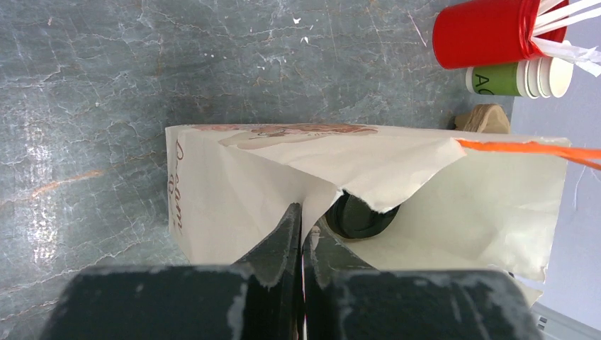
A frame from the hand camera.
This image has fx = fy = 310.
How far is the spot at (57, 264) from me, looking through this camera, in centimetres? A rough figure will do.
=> 28 centimetres.
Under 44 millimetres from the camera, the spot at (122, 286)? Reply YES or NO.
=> YES.
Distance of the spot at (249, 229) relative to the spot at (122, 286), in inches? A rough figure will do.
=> 6 inches.
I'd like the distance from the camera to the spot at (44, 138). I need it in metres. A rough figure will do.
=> 0.27 metres.
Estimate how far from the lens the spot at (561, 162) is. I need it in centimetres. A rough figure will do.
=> 22 centimetres.
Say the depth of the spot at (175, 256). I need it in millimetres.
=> 344 millimetres.
